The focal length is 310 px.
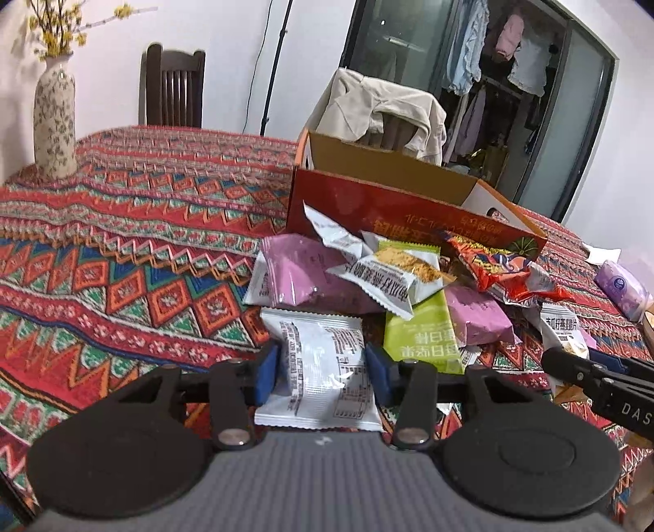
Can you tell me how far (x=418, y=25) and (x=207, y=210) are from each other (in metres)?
2.160

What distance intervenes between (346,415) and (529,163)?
268.6cm

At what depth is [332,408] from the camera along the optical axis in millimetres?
130

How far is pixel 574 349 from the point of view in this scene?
0.166 m

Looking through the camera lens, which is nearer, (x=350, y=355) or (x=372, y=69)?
(x=350, y=355)

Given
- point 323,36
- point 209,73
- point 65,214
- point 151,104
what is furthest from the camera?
point 323,36

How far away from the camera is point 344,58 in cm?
160.0

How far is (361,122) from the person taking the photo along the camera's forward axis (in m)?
1.101

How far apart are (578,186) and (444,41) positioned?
1.776 meters

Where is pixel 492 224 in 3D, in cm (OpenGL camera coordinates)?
(19.1, 5.5, -30.4)

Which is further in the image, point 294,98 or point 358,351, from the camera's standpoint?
point 294,98

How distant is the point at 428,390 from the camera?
8.1 centimetres

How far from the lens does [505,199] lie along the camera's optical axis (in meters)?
0.419

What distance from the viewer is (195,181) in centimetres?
37.5

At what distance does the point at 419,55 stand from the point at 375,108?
1.119 m

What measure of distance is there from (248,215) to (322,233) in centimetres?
14.9

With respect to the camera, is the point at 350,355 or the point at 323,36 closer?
the point at 350,355

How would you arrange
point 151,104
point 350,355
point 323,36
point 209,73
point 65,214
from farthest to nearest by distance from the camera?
1. point 323,36
2. point 209,73
3. point 151,104
4. point 65,214
5. point 350,355

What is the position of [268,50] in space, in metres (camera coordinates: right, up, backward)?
(-0.314, 1.269, -1.384)

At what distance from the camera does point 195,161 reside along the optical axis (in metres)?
0.444

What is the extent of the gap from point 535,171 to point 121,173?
279.0 cm

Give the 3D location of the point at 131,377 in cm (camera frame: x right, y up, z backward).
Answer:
(-11.0, -6.0, -14.3)

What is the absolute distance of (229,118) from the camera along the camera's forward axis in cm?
142.0
